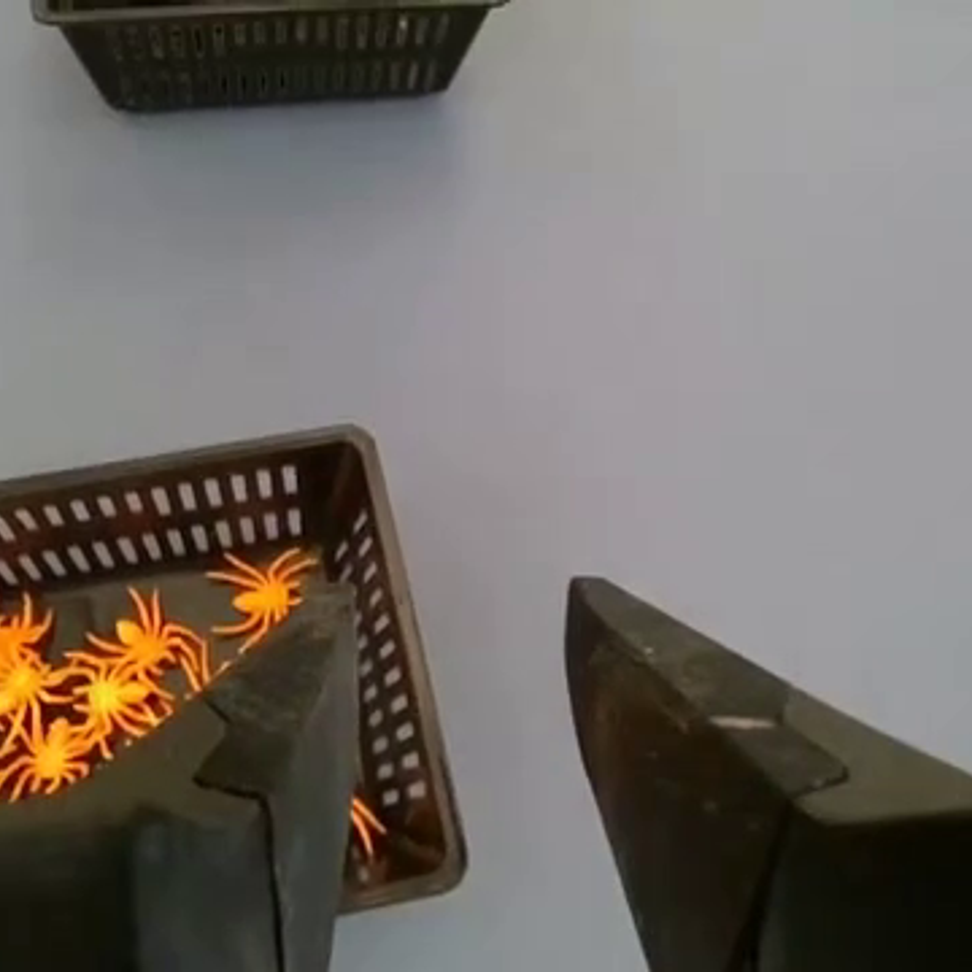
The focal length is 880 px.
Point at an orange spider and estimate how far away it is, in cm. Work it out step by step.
Location: (155, 643)
Endpoints: (130, 673), (177, 625)
Apparent span = √((177 − 130)² + (673 − 625)²) = 67 px
Physical span ≈ 1.8 cm
Depth = focal length × physical span / apparent span = 880 × 1.8 / 67 = 23.6 cm
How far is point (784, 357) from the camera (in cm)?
30.4
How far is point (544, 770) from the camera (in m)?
0.250
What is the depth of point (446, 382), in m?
0.292
